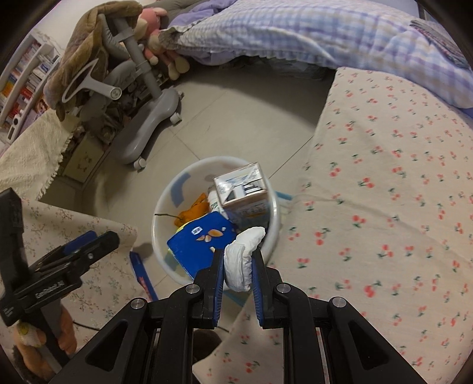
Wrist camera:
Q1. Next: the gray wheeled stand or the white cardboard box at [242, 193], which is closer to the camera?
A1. the white cardboard box

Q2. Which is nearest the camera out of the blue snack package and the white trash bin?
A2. the blue snack package

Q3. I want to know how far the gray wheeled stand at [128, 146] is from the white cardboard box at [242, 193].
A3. 0.968 metres

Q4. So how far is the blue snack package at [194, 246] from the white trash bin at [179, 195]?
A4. 0.109 metres

